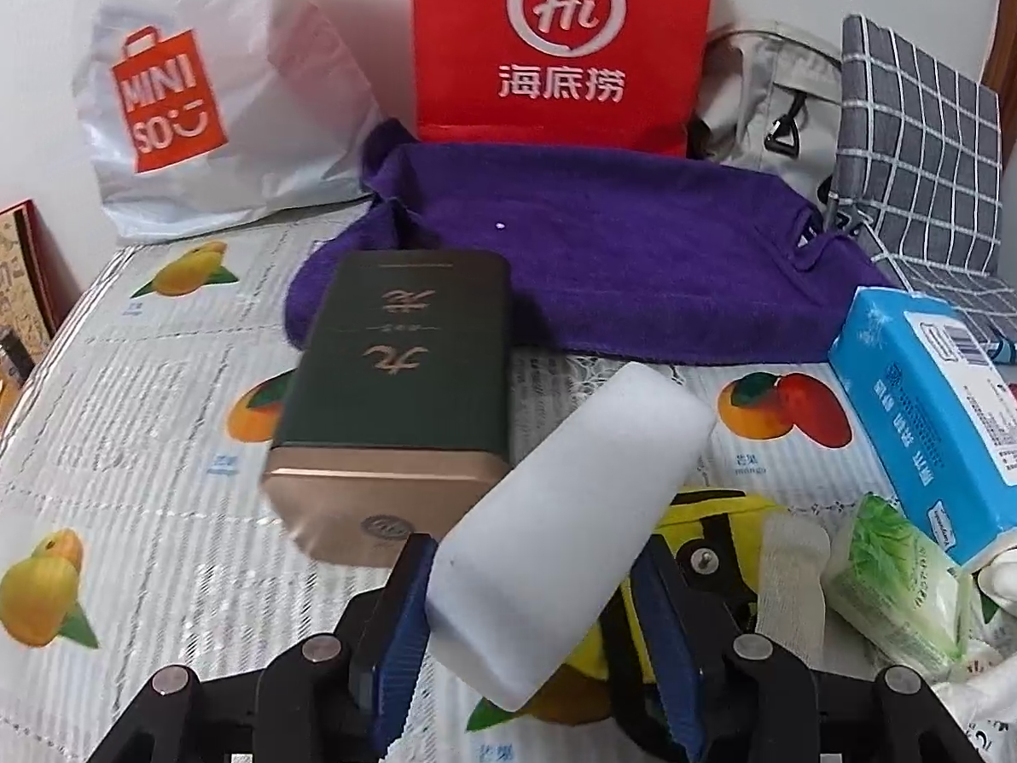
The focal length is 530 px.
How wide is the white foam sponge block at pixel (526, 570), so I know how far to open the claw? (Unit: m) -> 0.033 metres
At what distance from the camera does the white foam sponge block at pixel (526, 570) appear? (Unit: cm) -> 9.9 centimetres
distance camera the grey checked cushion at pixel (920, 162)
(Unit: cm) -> 32.9 centimetres
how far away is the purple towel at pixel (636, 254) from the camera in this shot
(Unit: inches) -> 13.3 inches
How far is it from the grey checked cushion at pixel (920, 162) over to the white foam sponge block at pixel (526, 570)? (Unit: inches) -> 19.1 inches
